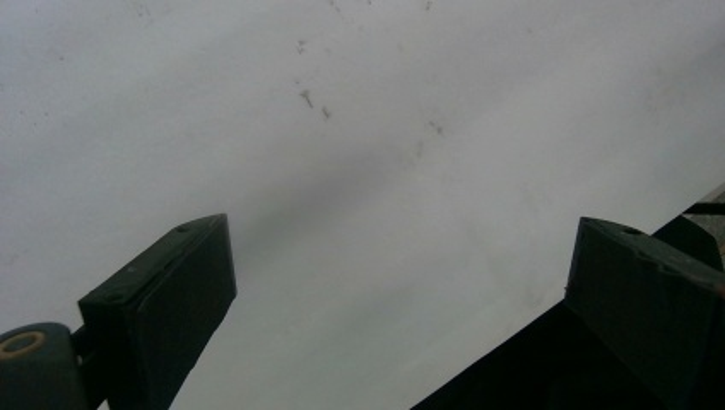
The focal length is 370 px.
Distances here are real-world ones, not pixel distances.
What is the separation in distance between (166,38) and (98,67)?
0.027m

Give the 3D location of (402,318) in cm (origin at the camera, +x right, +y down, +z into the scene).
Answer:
(2.0, 5.7, 18.6)

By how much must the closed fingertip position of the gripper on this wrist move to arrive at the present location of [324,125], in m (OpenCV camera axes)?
(-0.026, -0.042, 0.046)

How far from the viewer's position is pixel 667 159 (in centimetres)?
20.7

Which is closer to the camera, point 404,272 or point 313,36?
point 313,36

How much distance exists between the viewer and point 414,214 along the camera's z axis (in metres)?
0.177

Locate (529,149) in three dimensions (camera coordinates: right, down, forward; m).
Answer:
(0.083, -0.028, 0.185)

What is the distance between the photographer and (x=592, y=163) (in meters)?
0.196

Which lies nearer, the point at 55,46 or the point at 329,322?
the point at 55,46

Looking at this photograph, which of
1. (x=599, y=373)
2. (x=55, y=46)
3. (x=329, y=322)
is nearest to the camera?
(x=55, y=46)

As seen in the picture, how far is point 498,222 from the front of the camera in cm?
18.9

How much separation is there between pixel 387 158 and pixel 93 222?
12.3 centimetres

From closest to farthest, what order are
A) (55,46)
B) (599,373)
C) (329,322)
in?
1. (55,46)
2. (329,322)
3. (599,373)

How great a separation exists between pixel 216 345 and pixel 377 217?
3.64 inches

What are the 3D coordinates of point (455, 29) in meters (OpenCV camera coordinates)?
(0.041, -0.079, 0.165)

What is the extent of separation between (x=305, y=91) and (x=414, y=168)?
0.196 ft

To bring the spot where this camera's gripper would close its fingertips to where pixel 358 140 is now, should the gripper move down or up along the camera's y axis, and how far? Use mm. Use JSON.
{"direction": "up", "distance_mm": 36}

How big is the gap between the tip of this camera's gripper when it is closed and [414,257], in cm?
7.2

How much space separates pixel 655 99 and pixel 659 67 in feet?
0.054

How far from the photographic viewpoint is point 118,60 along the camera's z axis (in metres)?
0.137

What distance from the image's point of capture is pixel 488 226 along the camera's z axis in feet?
0.617

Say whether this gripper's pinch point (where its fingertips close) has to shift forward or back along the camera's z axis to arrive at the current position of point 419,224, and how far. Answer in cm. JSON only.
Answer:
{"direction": "forward", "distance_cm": 6.5}

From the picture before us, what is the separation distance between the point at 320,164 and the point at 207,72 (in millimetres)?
57

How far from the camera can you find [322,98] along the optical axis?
157 mm

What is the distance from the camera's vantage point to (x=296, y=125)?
15.7cm

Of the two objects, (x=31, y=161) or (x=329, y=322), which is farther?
(x=329, y=322)

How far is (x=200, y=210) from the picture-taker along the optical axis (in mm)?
154
